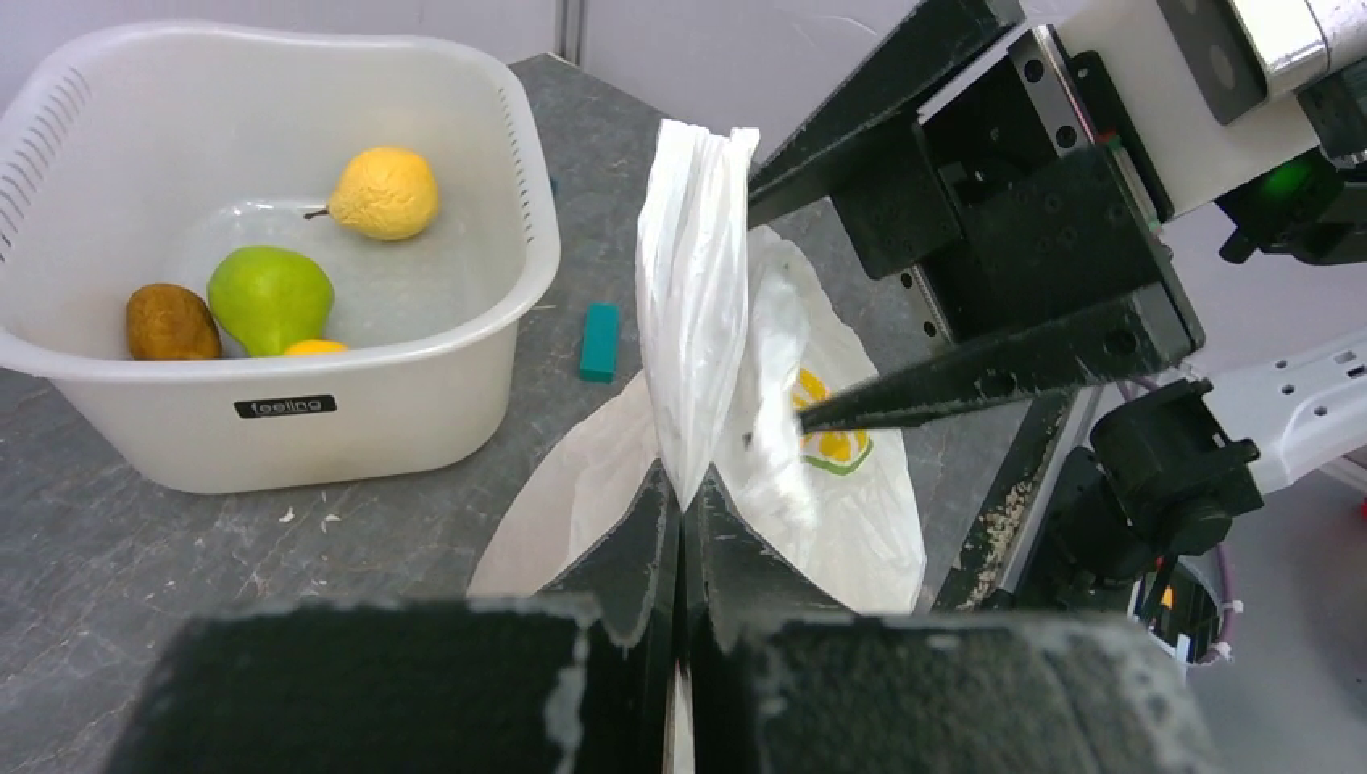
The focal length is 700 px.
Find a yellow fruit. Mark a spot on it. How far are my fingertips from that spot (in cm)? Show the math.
Where the fingertips would meet: pixel (685, 476), depth ≈ 14.9 cm
Yellow fruit: pixel (386, 197), depth ≈ 54.7 cm
Forward = object depth − fingertip depth = 54.7 − 14.9 = 39.8 cm
Right of the fingertips ≈ -24.1 cm
Down from the fingertips ≈ -17.0 cm
Distance = √(forward² + right² + down²) = √(39.8² + (-24.1)² + (-17.0)²) = 49.5 cm
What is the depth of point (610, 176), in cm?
72.5
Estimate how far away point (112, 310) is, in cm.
43.1
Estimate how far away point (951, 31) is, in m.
0.178
